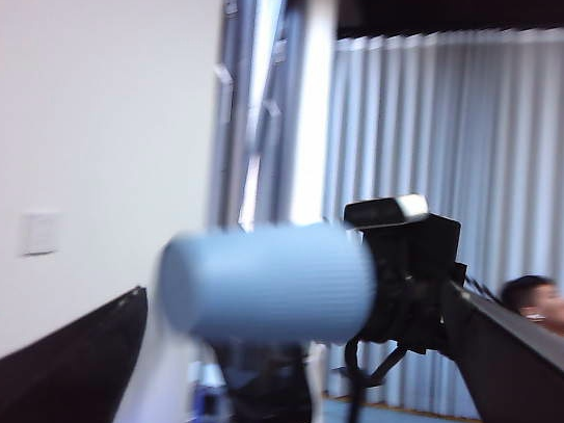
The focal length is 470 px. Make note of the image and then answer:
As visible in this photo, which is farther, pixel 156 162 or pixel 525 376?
pixel 156 162

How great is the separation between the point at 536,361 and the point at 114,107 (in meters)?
1.238

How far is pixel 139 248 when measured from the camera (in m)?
1.349

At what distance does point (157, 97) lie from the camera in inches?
53.97

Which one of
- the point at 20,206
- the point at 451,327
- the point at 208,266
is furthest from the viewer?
the point at 20,206

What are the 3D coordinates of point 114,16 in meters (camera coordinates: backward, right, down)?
(-1.183, -0.415, -0.486)

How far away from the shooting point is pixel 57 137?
103.8 cm

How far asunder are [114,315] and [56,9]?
1.098m

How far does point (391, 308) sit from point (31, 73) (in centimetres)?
92.5

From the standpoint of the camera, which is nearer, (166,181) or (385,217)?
(385,217)

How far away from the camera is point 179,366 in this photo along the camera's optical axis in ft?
5.515

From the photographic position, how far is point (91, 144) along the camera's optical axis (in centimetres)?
113.6

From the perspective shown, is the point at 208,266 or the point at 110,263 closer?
the point at 208,266

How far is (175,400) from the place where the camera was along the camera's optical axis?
166.8cm

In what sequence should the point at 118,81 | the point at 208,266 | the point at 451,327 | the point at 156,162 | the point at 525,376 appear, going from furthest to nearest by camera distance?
the point at 156,162 → the point at 118,81 → the point at 208,266 → the point at 451,327 → the point at 525,376

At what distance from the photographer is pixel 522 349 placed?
0.307ft

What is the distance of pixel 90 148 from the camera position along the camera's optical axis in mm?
1133

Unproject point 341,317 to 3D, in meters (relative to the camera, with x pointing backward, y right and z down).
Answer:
(-0.255, 0.032, 0.057)

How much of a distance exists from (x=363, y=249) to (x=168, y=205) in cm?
125.8

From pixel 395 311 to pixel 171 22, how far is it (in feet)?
4.375

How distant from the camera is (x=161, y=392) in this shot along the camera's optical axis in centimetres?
158.2

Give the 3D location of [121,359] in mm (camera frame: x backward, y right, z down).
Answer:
(-116, -39, 36)
